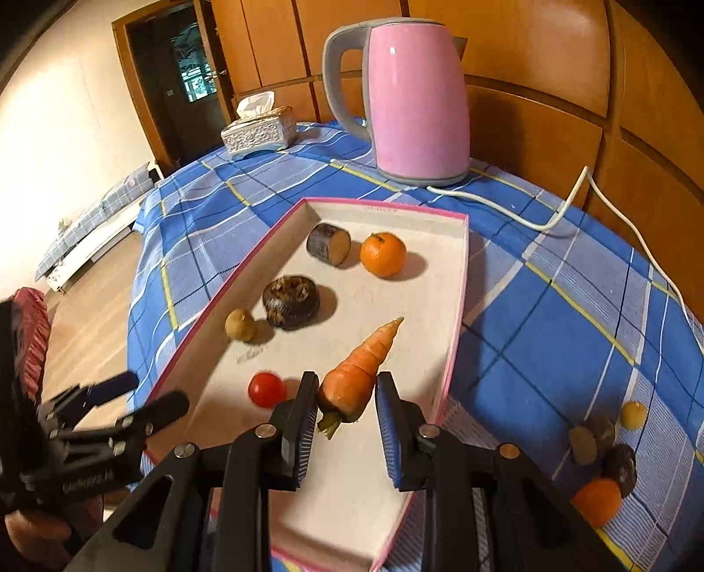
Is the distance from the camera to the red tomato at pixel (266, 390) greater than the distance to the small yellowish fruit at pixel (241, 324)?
Nope
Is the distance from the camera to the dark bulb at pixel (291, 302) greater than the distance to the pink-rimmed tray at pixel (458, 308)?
Yep
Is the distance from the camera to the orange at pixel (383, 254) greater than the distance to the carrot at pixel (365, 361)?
Yep
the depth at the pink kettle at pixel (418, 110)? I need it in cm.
About 25.6 centimetres
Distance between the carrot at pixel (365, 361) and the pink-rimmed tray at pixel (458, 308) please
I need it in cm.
About 8.8 centimetres
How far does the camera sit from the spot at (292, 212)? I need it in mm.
About 285 millimetres
